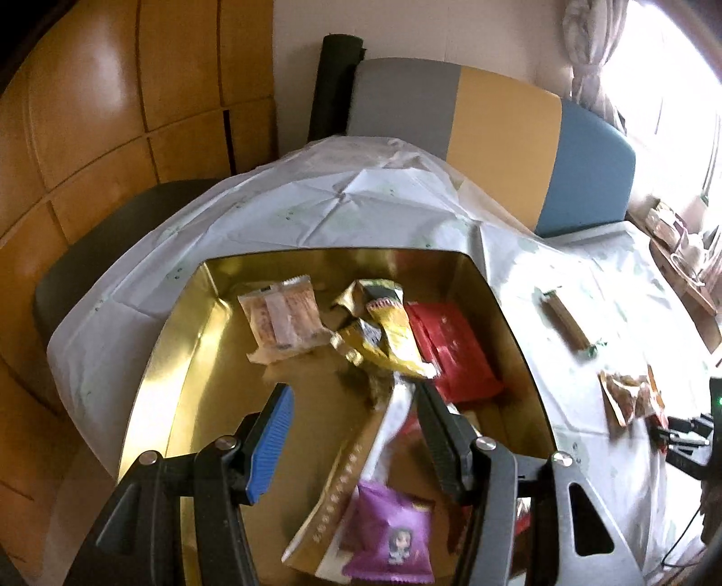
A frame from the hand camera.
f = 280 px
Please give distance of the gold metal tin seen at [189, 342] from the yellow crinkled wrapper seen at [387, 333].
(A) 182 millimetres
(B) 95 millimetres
A

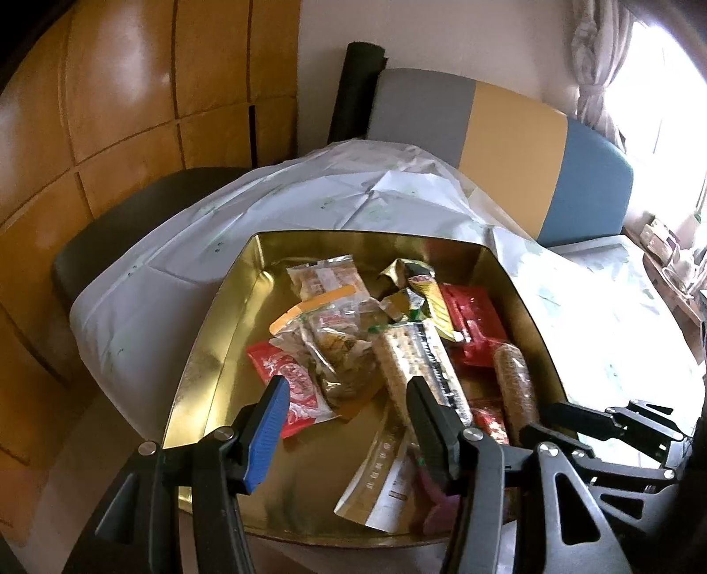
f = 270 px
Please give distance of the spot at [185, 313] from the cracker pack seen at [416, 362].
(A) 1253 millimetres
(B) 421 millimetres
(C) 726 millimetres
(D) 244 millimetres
D

